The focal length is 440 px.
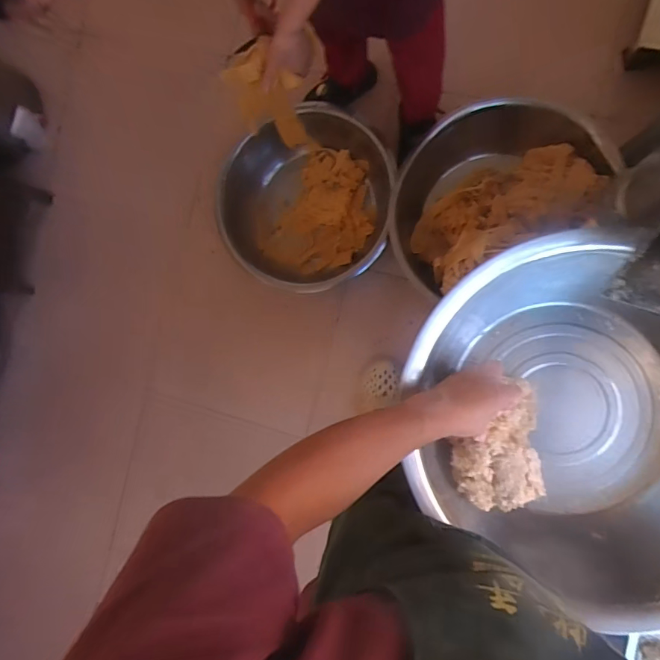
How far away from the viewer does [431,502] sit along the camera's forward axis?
21.38 inches

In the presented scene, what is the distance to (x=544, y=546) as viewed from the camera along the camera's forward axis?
1.868ft

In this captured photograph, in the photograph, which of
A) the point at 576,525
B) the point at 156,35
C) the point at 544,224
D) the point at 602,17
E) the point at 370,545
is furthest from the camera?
the point at 156,35

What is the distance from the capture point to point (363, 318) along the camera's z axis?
4.779 feet

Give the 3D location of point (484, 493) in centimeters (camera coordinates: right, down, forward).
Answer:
(20.9, 22.0, 58.6)

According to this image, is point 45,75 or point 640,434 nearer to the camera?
point 640,434

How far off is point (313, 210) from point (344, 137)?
24.0 cm

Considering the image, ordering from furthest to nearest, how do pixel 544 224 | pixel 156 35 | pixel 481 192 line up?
pixel 156 35 > pixel 481 192 > pixel 544 224

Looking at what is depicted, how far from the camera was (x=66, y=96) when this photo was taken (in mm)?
1569

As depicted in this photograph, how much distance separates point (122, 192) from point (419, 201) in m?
1.157

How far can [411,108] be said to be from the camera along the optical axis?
122.8 cm

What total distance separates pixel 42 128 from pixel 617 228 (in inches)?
72.87

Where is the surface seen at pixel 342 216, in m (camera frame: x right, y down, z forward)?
(0.039, -0.360, 1.385)

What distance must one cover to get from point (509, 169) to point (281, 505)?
1.229 m

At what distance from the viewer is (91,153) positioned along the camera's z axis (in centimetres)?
165.9

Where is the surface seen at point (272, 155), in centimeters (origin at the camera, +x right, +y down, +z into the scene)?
(-17.6, -53.0, 132.4)

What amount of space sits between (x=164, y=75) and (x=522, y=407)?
6.122 feet

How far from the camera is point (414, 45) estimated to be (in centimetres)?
108.0

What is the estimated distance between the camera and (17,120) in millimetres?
1510

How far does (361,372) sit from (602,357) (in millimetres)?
900

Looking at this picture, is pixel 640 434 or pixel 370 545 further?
pixel 640 434

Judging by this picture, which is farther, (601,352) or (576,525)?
(601,352)

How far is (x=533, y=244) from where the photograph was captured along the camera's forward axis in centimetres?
52.9
